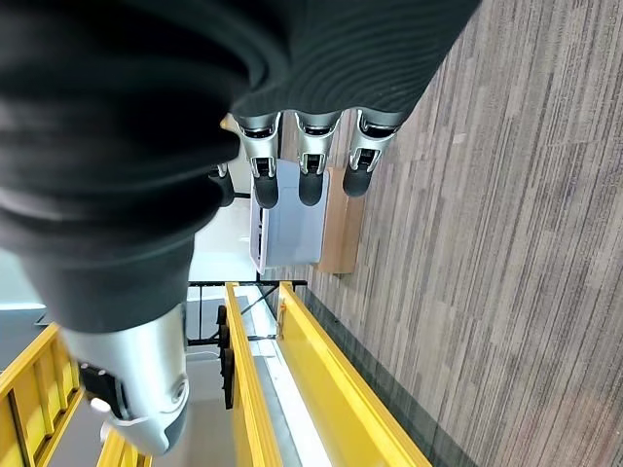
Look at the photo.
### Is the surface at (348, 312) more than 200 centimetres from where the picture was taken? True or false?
False.

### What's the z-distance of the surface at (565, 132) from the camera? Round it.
54 centimetres.

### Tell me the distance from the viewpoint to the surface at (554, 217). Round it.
56 centimetres.

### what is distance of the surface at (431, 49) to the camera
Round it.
7 centimetres.

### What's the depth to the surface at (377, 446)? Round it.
80 centimetres.

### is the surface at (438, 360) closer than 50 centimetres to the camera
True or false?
False.

